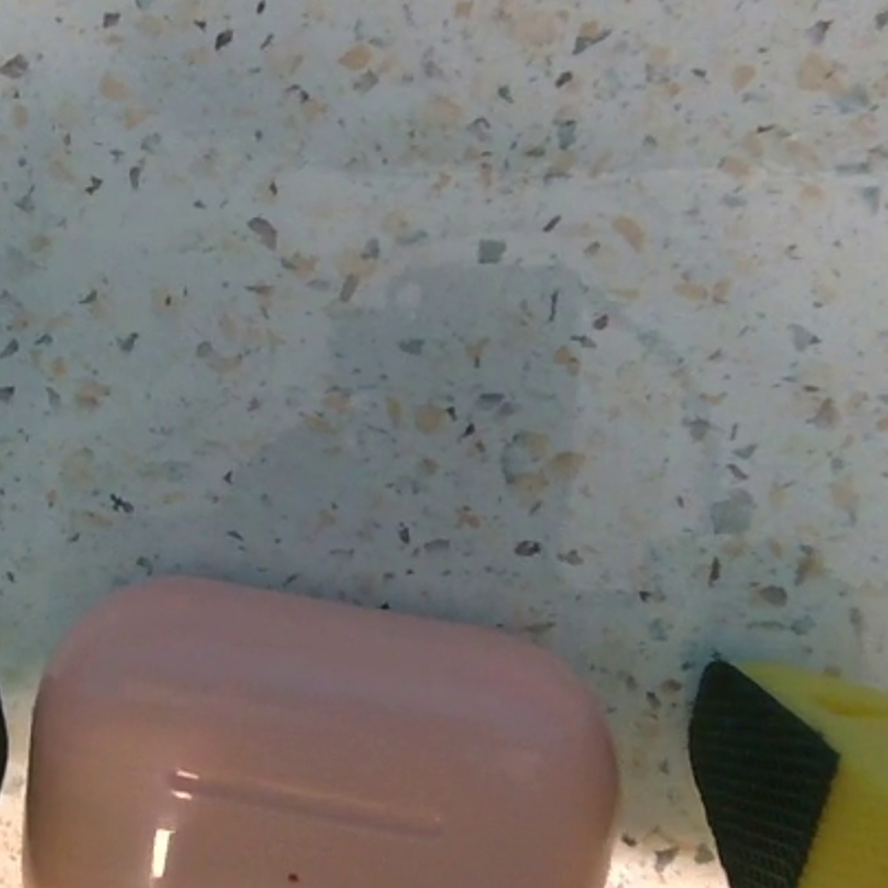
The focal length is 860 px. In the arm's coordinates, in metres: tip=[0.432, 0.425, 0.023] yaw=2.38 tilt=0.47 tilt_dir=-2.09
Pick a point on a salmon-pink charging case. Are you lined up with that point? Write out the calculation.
Salmon-pink charging case: pixel (319, 755)
Spot straight below the gripper: (345, 708)
Error right in the picture ≈ -0.001 m
Error up in the picture ≈ 0.001 m
Picture right, in the arm's axes = (cos(yaw), sin(yaw)) = (cos(2.38), sin(2.38)) = (-0.724, 0.690)
Picture up, in the arm's axes = (-sin(yaw), cos(yaw)) = (-0.690, -0.724)
Move = error right × picture right + error up × picture up = -0.001 × (-0.724, 0.690) + 0.001 × (-0.690, -0.724) = (0.000, -0.001) m
Target = tip + move = (0.432, 0.425) + (0.000, -0.001) = (0.432, 0.424) m
Length of the move = √(0.000² + (-0.001)²) = 0.001 m
Lined up (within 0.02 m)? 0.001 < 0.02, so yes
